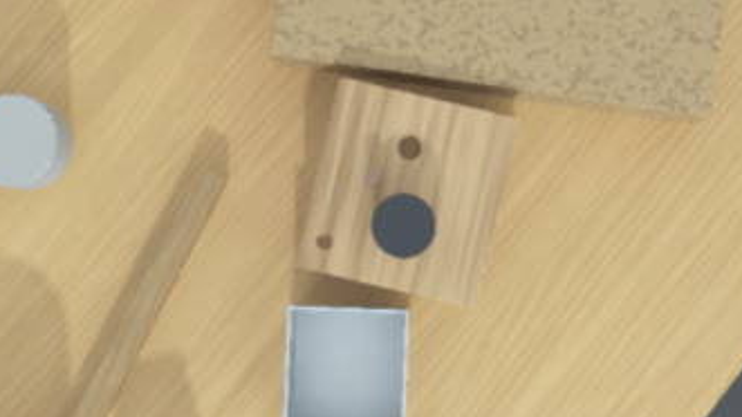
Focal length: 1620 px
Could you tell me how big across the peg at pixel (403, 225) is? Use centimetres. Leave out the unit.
3.4
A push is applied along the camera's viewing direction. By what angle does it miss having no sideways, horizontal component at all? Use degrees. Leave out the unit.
2
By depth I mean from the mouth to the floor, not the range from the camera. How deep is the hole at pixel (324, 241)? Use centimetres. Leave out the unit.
0.5
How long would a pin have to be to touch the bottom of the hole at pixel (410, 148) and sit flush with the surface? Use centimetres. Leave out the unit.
1.1
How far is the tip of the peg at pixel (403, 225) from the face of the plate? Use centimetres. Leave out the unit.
2.1
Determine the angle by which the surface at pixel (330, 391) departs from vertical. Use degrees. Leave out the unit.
90
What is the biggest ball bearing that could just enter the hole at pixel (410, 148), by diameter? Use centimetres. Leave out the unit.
1.3
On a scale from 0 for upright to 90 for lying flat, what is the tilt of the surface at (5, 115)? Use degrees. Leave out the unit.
90
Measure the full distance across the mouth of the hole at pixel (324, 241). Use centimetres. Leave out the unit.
0.9
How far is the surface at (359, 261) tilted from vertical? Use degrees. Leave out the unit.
90
